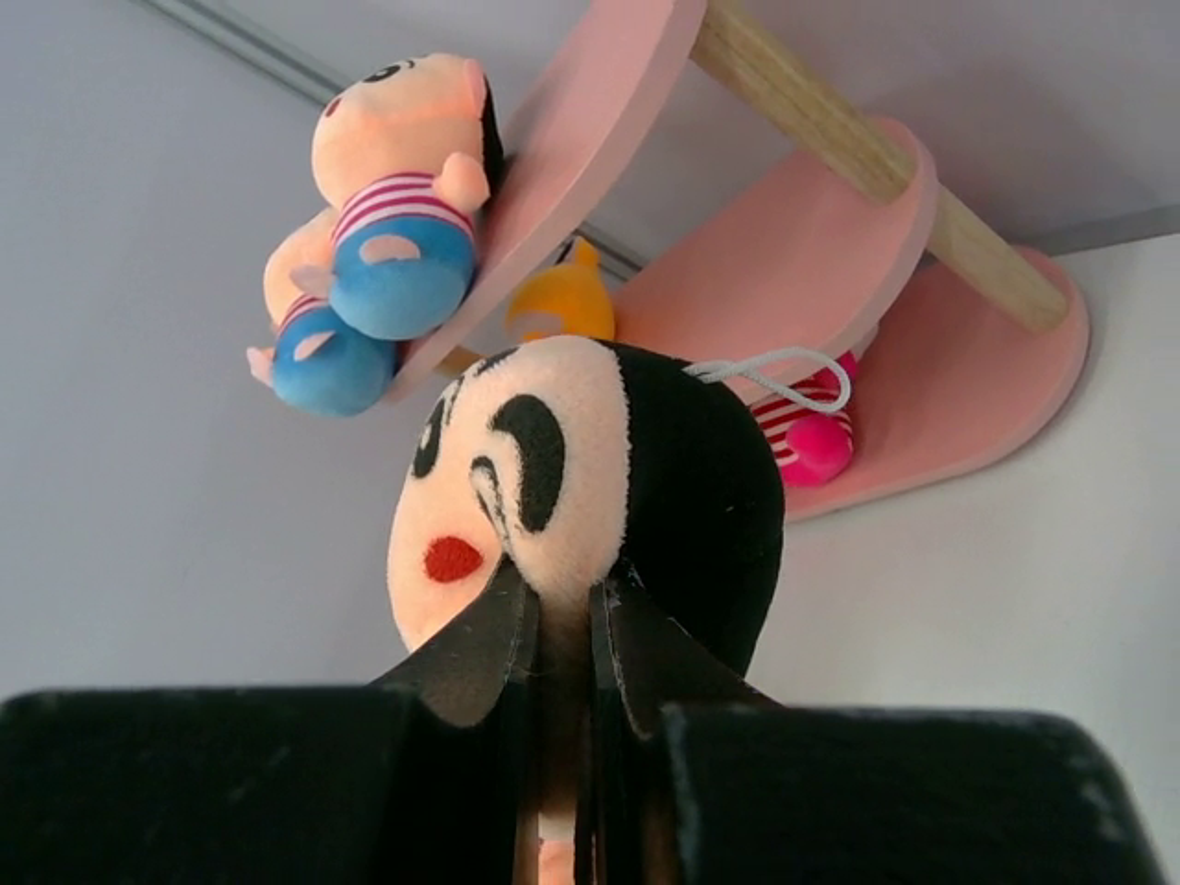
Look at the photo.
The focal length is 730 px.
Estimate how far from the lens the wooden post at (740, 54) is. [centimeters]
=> I'd estimate 33.0cm.
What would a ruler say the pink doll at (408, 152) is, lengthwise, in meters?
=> My estimate is 0.159m.
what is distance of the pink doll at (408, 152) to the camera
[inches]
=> It's roughly 15.3in from the lens.
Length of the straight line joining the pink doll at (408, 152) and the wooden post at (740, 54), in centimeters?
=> It comes to 17.9cm.
